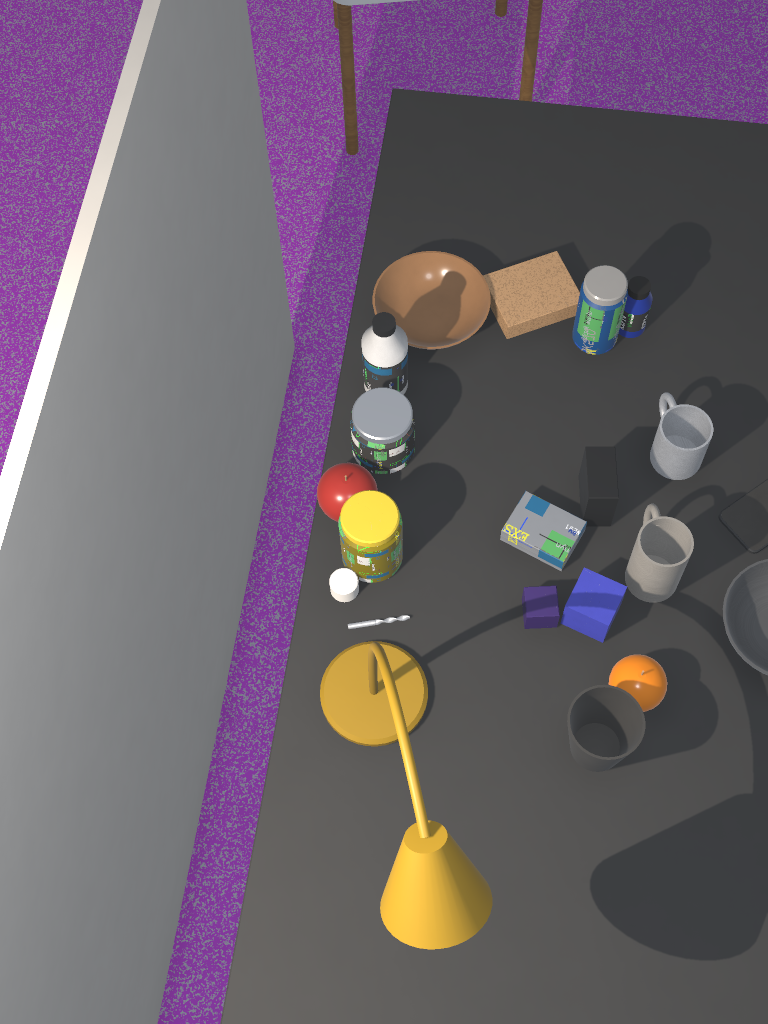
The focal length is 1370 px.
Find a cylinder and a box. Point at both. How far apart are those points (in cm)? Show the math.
Cylinder: at (344, 584), depth ≈ 170.8 cm
Box: at (543, 530), depth ≈ 173.5 cm
Offset in the image plane ≈ 26.0 cm
Depth offset = 173.5 - 170.8 = 2.7 cm
Distance = sqrt(offset in the image plane^2 + depth offset^2) = sqrt(26.0^2 + 2.7^2) = 26.1 cm
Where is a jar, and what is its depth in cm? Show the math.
Position in the image: (371, 535)
Edge pixels: (340, 537), (401, 534)
Span in pixels = sqrt((401 - 340)^2 + (537 - 534)^2) = 61 px
Real span ≈ 7.4 cm
Distance = focal length * real span / span in pixels = 1370 * 7.4 / 61 = 166.2 cm
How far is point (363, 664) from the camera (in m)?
1.672
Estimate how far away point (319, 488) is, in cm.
174.0
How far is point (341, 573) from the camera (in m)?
1.715
